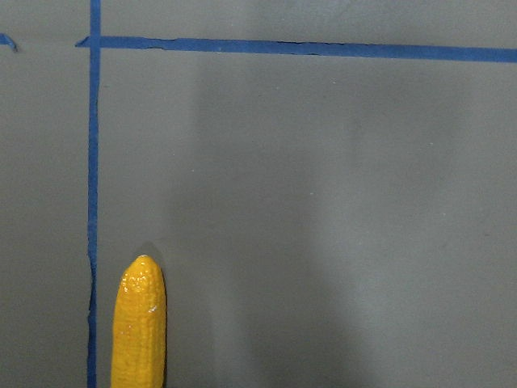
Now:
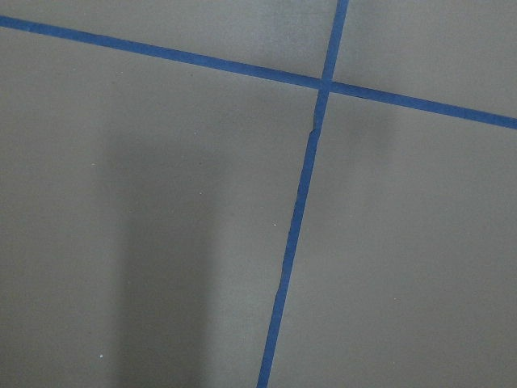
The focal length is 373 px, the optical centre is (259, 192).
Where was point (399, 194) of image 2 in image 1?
out of view
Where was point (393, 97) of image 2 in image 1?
out of view
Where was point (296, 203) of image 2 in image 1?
out of view
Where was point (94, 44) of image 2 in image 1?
[298, 55]
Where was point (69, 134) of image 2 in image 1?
[280, 163]
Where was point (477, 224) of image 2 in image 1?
out of view
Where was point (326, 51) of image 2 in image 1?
out of view
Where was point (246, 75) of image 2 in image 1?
[491, 62]
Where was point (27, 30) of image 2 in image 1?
[220, 51]
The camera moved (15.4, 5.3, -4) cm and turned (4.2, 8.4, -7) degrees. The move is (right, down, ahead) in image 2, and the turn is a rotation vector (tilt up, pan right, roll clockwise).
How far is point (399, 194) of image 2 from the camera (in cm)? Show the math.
Match in image 1: out of view, so can't triangulate
Depth by eye ≈ 35.5 cm
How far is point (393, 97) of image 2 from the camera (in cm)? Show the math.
Match in image 1: out of view, so can't triangulate
Depth by eye ≈ 35.1 cm
